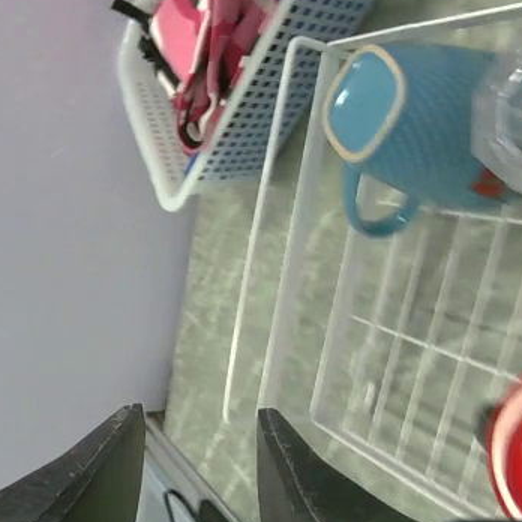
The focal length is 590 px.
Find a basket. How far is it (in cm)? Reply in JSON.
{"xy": [224, 95], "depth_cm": 47.2}
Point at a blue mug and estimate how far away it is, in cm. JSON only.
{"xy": [417, 102], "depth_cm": 26.9}
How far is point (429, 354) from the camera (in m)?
0.433
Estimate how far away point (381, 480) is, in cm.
47.6
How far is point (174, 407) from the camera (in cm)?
79.9
